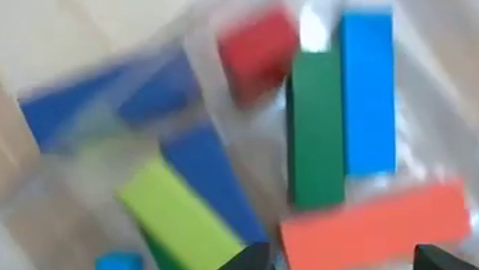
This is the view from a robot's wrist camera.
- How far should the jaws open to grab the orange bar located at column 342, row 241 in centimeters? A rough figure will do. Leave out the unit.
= 3
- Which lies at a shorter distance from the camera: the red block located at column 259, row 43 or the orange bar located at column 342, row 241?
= red block
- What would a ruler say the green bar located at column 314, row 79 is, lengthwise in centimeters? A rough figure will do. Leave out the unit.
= 7
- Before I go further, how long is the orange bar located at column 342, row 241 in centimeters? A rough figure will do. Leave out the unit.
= 9
